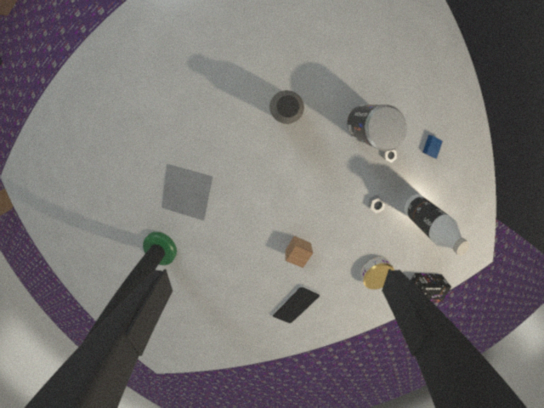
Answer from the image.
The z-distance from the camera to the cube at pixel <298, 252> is 48.4 centimetres.
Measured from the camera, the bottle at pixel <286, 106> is 29.1 centimetres away.
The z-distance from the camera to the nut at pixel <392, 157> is 43.8 centimetres.
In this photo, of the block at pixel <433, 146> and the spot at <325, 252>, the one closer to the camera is the block at pixel <433, 146>.
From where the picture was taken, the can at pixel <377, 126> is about 32.1 centimetres away.
